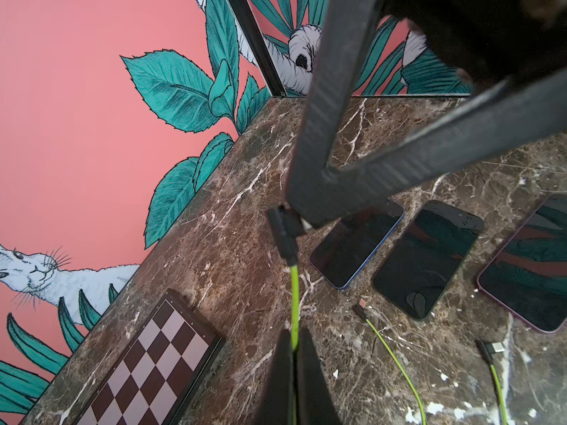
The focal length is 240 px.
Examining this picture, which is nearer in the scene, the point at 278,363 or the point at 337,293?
the point at 278,363

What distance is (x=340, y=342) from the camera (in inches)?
11.63

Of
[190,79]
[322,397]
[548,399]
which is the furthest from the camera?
[190,79]

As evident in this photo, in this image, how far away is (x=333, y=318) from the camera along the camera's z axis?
0.314 meters

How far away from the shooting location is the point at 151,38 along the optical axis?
0.488 metres

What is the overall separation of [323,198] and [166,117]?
587 mm

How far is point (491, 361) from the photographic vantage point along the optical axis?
8.89 inches

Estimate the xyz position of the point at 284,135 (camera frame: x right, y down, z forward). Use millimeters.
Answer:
(2, -174, 572)

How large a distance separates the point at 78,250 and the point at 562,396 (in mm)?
703

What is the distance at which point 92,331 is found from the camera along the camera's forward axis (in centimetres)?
49.2

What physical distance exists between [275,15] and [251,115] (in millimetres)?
240

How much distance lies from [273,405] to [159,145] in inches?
23.18

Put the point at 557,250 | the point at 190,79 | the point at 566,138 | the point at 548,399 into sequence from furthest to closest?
the point at 190,79 > the point at 566,138 > the point at 557,250 > the point at 548,399

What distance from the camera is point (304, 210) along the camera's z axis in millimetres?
67

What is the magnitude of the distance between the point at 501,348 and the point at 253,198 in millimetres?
416

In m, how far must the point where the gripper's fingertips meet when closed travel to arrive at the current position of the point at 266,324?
0.273

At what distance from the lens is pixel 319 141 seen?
58mm

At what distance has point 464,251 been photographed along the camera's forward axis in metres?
0.279

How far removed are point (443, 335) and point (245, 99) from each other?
0.671m

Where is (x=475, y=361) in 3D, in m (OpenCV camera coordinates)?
(0.193, 0.140, 0.234)

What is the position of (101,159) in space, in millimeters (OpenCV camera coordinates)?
(-350, -96, 478)

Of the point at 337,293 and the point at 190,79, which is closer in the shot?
the point at 337,293

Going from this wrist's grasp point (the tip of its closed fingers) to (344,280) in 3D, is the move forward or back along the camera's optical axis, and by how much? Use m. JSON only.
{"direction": "forward", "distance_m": 0.229}

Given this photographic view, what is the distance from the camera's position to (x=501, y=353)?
228mm

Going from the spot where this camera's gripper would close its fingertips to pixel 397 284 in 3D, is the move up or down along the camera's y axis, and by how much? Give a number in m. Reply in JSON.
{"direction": "down", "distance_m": 0.036}

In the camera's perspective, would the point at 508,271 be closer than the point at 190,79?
Yes

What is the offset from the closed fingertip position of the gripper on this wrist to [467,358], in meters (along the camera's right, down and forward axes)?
(0.183, 0.091, 0.141)
